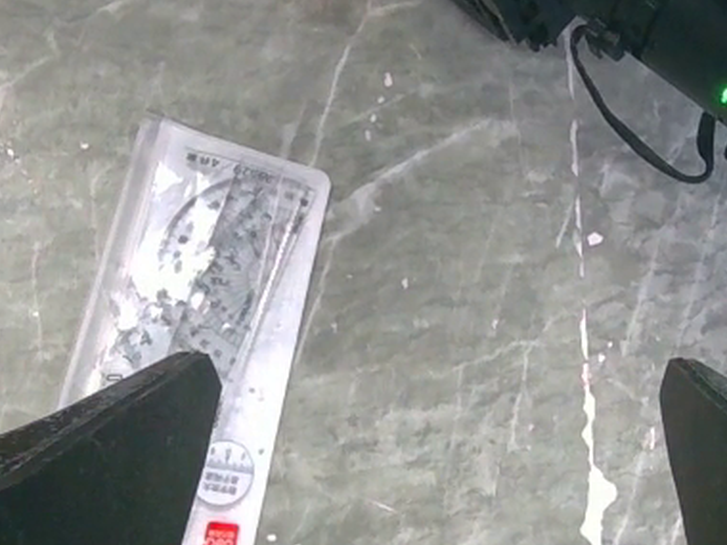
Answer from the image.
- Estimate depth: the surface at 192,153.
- 35.3 centimeters
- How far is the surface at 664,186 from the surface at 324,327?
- 20.3 centimeters
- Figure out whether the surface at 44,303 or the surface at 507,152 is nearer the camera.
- the surface at 44,303
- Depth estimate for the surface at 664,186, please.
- 42.8 centimeters
